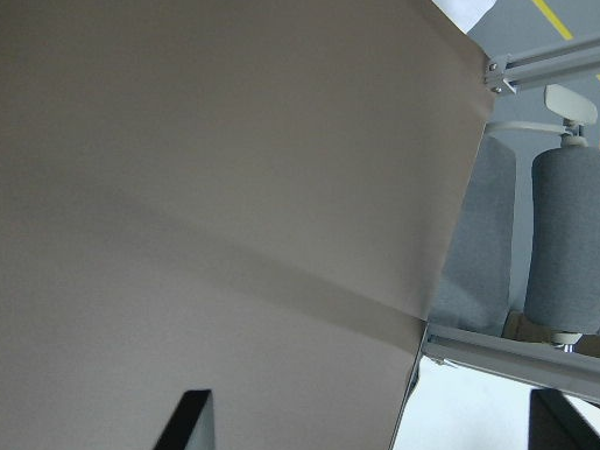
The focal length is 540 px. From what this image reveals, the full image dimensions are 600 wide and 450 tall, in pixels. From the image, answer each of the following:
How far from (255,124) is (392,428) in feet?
1.06

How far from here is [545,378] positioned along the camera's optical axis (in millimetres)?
488

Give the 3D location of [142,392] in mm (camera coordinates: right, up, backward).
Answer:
(-110, -117, -391)

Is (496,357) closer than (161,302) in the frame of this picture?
No

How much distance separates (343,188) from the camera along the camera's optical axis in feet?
1.67

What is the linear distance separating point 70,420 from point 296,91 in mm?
310

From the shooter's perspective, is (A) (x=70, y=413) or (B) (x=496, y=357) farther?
(B) (x=496, y=357)

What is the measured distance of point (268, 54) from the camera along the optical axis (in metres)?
0.47

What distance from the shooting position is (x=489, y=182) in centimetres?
103.7

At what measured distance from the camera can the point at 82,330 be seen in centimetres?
36.9

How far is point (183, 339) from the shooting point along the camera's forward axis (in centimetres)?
41.2

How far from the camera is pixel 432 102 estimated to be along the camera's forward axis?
59.0 centimetres

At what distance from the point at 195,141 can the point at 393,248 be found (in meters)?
0.23

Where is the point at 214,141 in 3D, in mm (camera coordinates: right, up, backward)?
(-68, 67, -433)

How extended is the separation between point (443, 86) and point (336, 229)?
0.760ft

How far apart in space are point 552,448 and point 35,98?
0.35 m

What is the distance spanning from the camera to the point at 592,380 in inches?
17.56

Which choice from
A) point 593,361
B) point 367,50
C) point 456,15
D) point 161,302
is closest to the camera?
point 161,302

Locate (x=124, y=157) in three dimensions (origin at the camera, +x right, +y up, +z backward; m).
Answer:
(-0.125, 0.048, -0.391)

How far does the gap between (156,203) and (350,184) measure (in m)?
0.19

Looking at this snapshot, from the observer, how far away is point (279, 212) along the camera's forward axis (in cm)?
46.5

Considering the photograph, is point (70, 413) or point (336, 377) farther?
point (336, 377)

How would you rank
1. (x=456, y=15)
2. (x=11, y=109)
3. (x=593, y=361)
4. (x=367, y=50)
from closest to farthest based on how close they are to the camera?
(x=11, y=109)
(x=593, y=361)
(x=367, y=50)
(x=456, y=15)
